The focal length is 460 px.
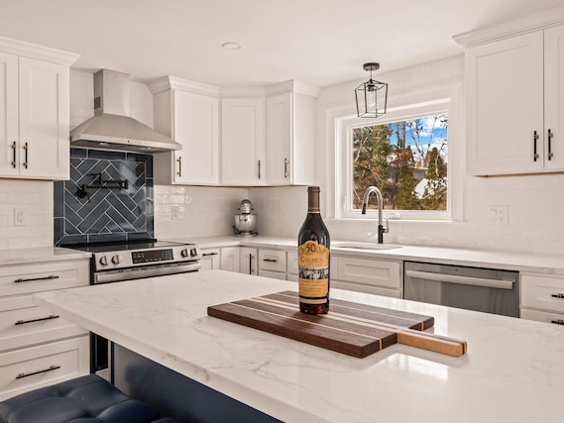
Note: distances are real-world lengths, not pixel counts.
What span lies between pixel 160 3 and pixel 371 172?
2.30 metres

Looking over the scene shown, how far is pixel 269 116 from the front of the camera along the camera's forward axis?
13.8ft

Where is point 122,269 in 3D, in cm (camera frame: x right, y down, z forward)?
(-111, 41, 318)

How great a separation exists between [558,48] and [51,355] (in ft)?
11.7

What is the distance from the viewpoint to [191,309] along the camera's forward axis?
4.56ft

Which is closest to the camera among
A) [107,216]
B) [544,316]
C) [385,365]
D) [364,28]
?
[385,365]

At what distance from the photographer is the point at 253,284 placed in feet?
5.90

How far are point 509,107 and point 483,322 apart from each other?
1.95 metres

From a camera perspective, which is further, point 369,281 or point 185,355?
point 369,281

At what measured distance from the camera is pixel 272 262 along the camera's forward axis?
147 inches

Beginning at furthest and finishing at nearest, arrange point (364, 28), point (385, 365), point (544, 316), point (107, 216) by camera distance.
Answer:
point (107, 216), point (364, 28), point (544, 316), point (385, 365)

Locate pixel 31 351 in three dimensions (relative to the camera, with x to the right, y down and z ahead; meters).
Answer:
(-1.55, 0.87, 2.83)

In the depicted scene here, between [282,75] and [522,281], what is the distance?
8.02ft

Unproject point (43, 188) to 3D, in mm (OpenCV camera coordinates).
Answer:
(-1810, -173, 3459)

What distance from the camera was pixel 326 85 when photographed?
13.6ft

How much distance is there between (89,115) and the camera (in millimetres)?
3738

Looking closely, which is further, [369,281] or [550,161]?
[369,281]

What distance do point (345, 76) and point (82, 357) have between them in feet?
9.66

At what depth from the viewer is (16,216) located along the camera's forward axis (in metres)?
3.33

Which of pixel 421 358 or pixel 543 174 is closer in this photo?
pixel 421 358

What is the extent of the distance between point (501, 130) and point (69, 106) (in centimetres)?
313

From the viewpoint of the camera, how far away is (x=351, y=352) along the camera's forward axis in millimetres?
953

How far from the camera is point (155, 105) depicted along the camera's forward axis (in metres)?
4.12
